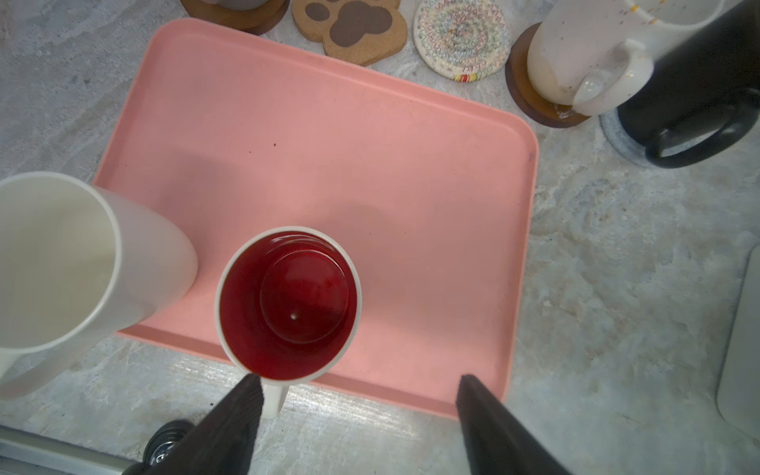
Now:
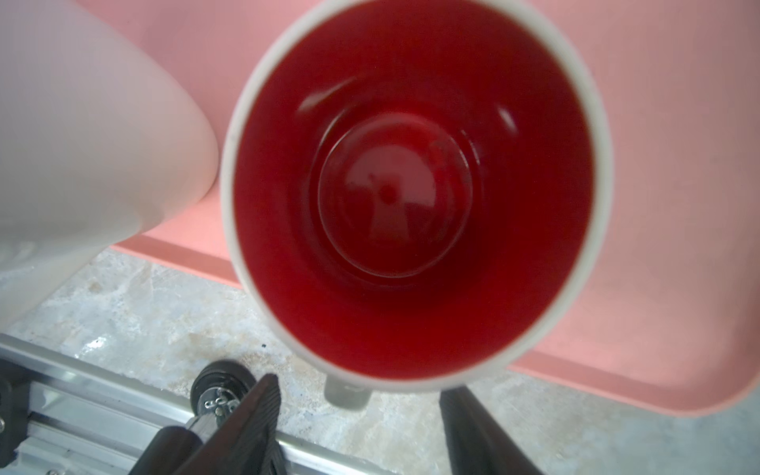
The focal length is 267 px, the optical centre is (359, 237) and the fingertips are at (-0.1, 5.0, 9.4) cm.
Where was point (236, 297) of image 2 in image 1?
[195, 366]
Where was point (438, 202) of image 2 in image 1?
[332, 296]
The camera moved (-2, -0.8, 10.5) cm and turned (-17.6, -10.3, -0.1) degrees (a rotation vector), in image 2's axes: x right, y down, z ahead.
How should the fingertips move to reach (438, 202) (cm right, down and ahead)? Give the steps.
In image 1: (332, 296)
Lens distortion: small
Without the rotation = (332, 296) rotated by (17.6, 10.3, 0.1) degrees = (381, 213)
Disparity in x = 381 - 438 = -57 px
Pixels from centre = 381 - 359 = 22 px
Depth = (focal length · move right - pixels from centre · move ahead) / disparity = (267 · (-2) - 22 · 10.5) / (-57) = (-534 - 231) / (-57) = -765 / (-57) = 13.4 cm
Right of the camera = (x - centre x) · depth / focal length = (438 - 359) · 13.4 / 267 = 4.0 cm
Down from the camera = (y - centre y) · depth / focal length = (202 - 237) · 13.4 / 267 = -1.8 cm
From the fingertips = (right, down, depth) - fingertips = (4.0, -1.8, 13.4) - (-0.1, 5.0, 9.4) = (4.1, -6.8, 4.0) cm
Would the fingertips close on that exact spot? no
